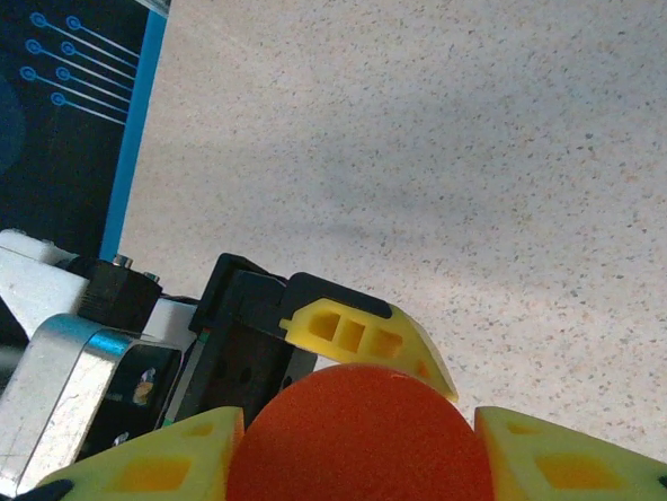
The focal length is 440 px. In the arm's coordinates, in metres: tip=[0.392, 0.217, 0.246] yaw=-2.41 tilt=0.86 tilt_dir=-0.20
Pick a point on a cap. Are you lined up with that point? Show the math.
Cap: pixel (354, 489)
Where the gripper would land if lowered straight down: (361, 431)
Error right in the picture ≈ 0.006 m
Error up in the picture ≈ -0.008 m
Picture right, in the arm's axes = (cos(yaw), sin(yaw)) = (cos(-2.41), sin(-2.41)) = (-0.744, -0.668)
Picture up, in the arm's axes = (-sin(yaw), cos(yaw)) = (0.668, -0.744)
Move = error right × picture right + error up × picture up = 0.006 × (-0.744, -0.668) + (-0.008) × (0.668, -0.744) = (-0.010, 0.002) m
Goal = tip + move = (0.392, 0.217) + (-0.010, 0.002) = (0.382, 0.219) m
Distance to move = √((-0.010)² + 0.002²) = 0.010 m
Lined up (within 0.02 m)? 0.010 < 0.02, so yes
